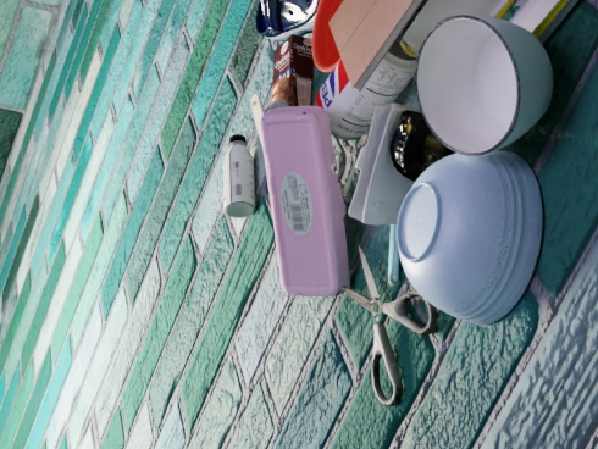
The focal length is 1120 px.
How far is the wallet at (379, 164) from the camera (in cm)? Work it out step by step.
Endpoints: (399, 104), (374, 225)
True size ≈ 11.7 cm
Size in pixels = sqrt((399 - 374)^2 + (225 - 104)^2) = 124 px
Depth = focal length * true size / size in pixels = 1120 * 11.7 / 124 = 105.7 cm
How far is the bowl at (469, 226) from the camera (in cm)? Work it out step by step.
Endpoints: (479, 154), (478, 324)
True size ≈ 14.2 cm
Size in pixels = sqrt((479 - 478)^2 + (324 - 154)^2) = 170 px
Depth = focal length * true size / size in pixels = 1120 * 14.2 / 170 = 93.6 cm
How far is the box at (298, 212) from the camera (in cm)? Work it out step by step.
Endpoints: (293, 107), (317, 296)
True size ≈ 20.3 cm
Size in pixels = sqrt((317 - 293)^2 + (296 - 107)^2) = 191 px
Depth = focal length * true size / size in pixels = 1120 * 20.3 / 191 = 119.0 cm
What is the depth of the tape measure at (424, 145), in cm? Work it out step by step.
Endpoints: (400, 113), (438, 160)
True size ≈ 5.5 cm
Size in pixels = sqrt((438 - 400)^2 + (160 - 113)^2) = 60 px
Depth = focal length * true size / size in pixels = 1120 * 5.5 / 60 = 102.7 cm
